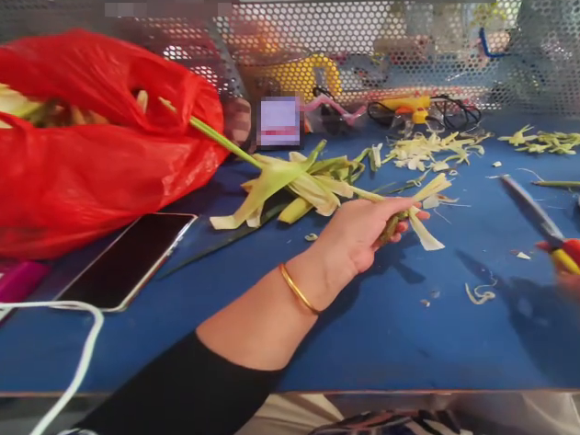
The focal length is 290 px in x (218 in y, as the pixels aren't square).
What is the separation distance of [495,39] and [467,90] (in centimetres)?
27.7

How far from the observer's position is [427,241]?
26.6cm

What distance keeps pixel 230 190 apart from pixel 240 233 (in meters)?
0.13

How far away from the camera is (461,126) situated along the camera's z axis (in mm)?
500

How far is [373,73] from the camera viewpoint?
75.8 cm

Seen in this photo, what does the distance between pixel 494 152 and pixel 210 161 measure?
433 millimetres

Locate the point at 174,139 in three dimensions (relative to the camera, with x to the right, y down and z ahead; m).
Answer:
(-0.132, -0.127, 0.433)

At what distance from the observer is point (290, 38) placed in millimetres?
1013

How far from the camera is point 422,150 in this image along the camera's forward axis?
1.503 feet

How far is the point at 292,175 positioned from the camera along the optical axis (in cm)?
43.0

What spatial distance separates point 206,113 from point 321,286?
36.3cm

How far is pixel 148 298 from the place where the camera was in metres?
0.38

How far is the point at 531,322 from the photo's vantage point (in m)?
0.22

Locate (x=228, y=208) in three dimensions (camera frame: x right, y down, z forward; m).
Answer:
(-0.083, -0.017, 0.488)

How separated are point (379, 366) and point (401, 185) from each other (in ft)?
1.00

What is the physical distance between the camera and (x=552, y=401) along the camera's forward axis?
24.9 centimetres

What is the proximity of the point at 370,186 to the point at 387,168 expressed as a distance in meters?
0.06

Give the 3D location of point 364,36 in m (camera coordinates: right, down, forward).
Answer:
(0.238, -0.780, 0.935)
